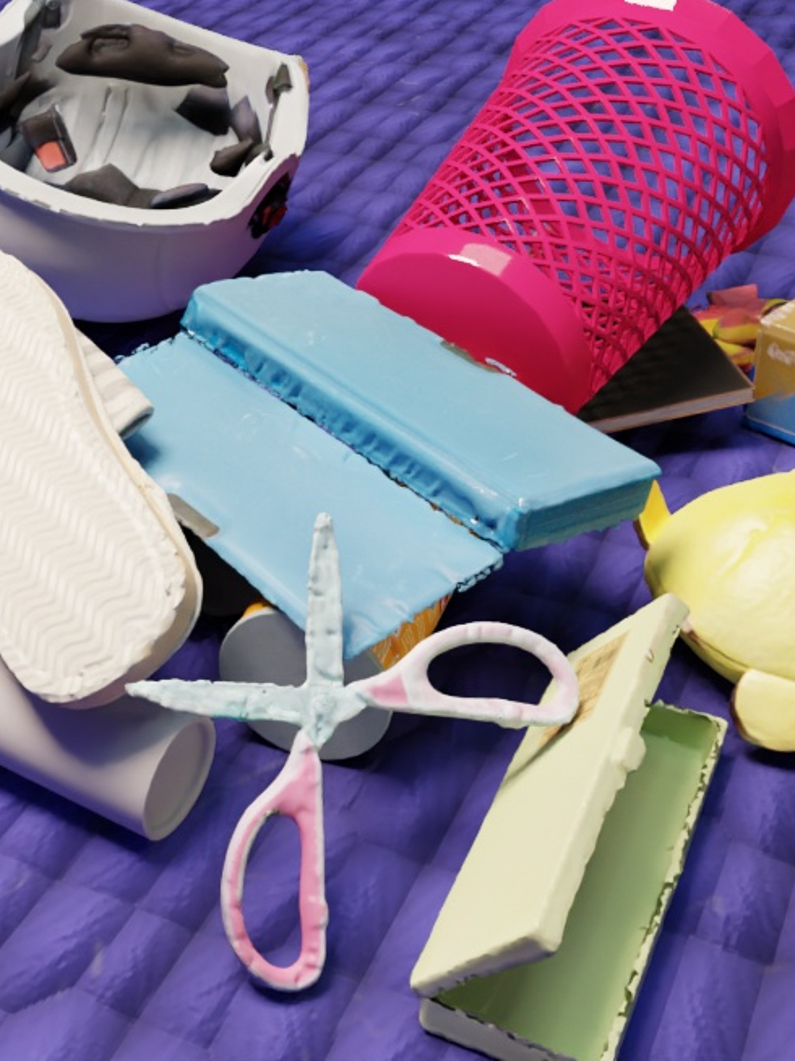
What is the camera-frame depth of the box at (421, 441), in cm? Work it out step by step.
Opposite edges: (200, 286), (604, 528)
Actual size across the line of sight ≈ 20.8 cm
Size in the image = √((604 - 200)² + (528 - 286)²) = 471 px
Focal length ≈ 1490 px
Depth = focal length × actual size / size in the image = 1490 × 20.8 / 471 = 65.8 cm
